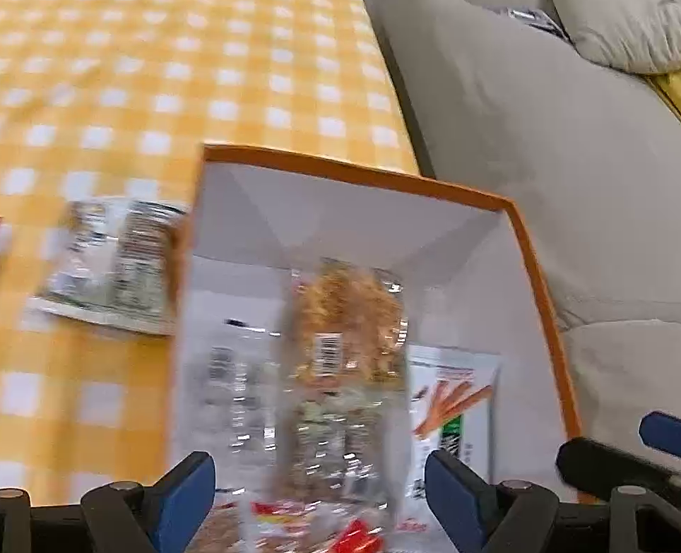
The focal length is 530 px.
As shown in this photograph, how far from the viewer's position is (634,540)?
0.225ft

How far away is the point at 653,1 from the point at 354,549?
4.120 feet

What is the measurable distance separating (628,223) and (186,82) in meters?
0.558

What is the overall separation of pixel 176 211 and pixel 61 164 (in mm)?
139

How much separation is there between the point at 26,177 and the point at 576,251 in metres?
0.575

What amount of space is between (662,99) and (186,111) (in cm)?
97.0

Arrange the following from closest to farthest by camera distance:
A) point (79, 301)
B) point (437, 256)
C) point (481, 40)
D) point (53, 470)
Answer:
point (53, 470)
point (79, 301)
point (437, 256)
point (481, 40)

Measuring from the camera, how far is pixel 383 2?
3.660 ft

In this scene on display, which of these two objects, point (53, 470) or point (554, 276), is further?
point (554, 276)

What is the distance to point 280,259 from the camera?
0.388 metres

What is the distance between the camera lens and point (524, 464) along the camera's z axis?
0.295 meters

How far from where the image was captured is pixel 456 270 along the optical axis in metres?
0.411

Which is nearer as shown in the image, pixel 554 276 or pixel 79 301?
pixel 79 301

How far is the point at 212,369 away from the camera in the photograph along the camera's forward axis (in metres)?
0.334

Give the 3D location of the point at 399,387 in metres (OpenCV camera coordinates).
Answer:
(0.039, 0.073, 0.343)

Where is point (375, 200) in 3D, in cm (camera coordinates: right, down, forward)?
(2.3, -5.0, 34.5)

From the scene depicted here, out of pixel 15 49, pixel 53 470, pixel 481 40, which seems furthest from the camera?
pixel 481 40

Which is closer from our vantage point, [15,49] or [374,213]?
[374,213]

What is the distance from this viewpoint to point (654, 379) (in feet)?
1.578

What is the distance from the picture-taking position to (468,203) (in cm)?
35.2

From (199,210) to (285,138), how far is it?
185 mm

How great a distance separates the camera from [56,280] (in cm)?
32.1

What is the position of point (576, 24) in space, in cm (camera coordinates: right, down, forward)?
(48.0, -52.6, 91.2)
